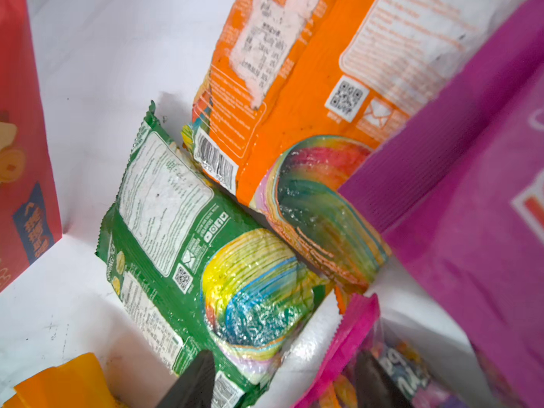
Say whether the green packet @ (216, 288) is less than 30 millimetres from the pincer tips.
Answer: no
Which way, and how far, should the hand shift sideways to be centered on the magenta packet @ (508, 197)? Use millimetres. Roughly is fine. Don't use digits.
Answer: right: forty-nine millimetres
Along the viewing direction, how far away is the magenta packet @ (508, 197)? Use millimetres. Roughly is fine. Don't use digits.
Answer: fifty-seven millimetres
